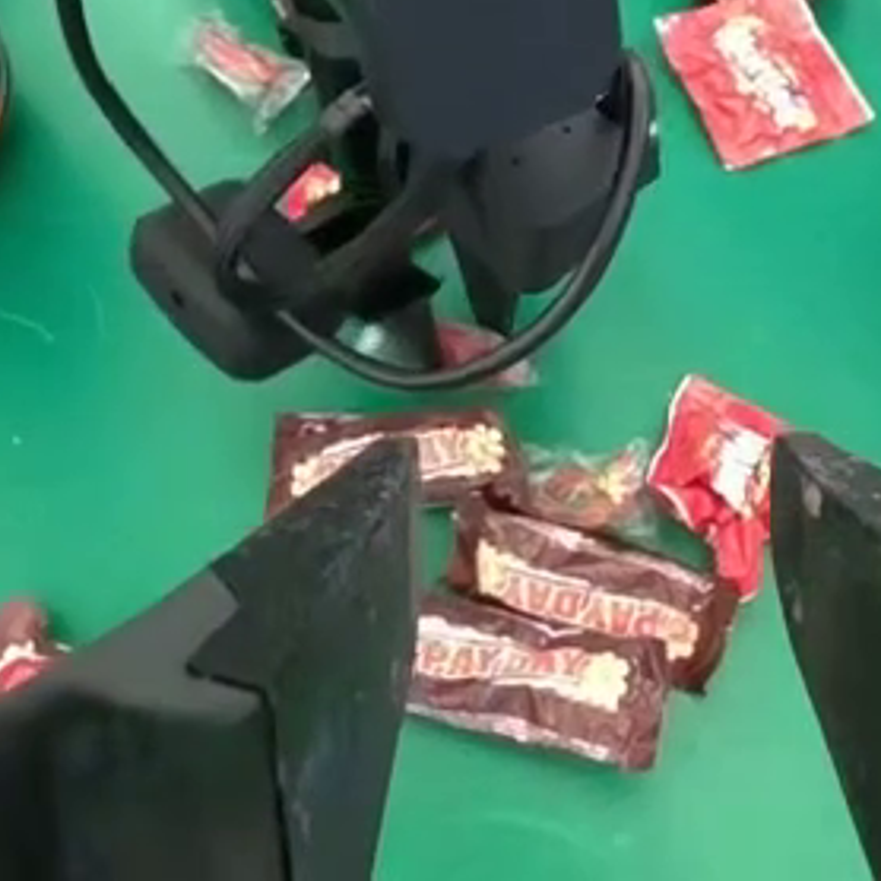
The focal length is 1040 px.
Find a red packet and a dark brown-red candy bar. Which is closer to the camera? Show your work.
Red packet: at (752, 58), depth ≈ 46.8 cm
Dark brown-red candy bar: at (540, 686), depth ≈ 32.5 cm
Compare the depths: 32.5 < 46.8
Closer to the camera: dark brown-red candy bar
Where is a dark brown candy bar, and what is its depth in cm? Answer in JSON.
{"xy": [470, 454], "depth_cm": 36.6}
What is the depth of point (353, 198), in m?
0.328
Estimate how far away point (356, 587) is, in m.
0.071
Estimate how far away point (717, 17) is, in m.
0.477
